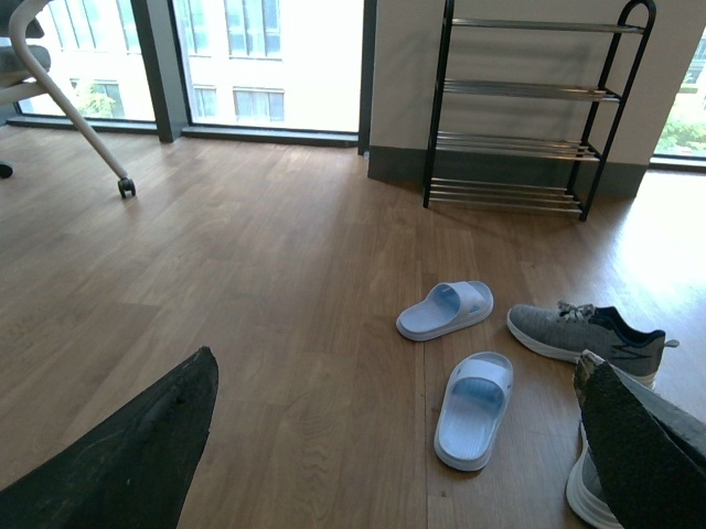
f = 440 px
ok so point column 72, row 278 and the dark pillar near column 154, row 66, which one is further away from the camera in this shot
The dark pillar near column 154, row 66

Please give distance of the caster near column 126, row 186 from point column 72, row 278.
49.0 centimetres

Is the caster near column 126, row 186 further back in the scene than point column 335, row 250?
Yes

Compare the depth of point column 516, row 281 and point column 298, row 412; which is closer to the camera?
Point column 298, row 412

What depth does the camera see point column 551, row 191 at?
140.2 centimetres

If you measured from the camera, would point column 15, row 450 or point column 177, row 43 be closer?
Point column 15, row 450

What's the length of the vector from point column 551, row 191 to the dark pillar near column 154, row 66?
156.4 centimetres

